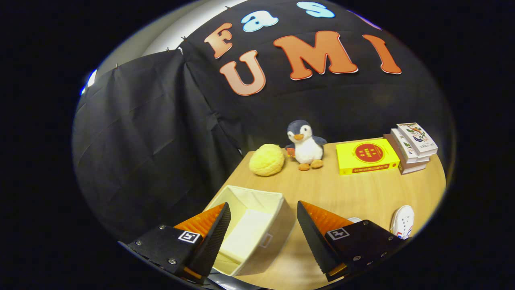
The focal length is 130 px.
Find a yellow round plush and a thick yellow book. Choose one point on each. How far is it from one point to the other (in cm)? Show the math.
Yellow round plush: pixel (267, 159), depth ~ 53.6 cm
Thick yellow book: pixel (365, 156), depth ~ 39.9 cm
Offset in the image plane ~ 38.2 cm
Depth offset = 53.6 - 39.9 = 13.7 cm
Straight-line distance = sqrt(offset in the image plane**2 + depth offset**2) = sqrt(38.2**2 + 13.7**2) = 40.6 cm
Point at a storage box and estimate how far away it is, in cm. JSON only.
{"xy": [262, 222], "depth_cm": 36.0}
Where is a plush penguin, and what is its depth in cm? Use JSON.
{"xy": [308, 144], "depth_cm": 49.8}
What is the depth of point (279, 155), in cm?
55.3
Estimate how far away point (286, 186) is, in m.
0.487
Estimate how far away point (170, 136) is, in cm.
76.1
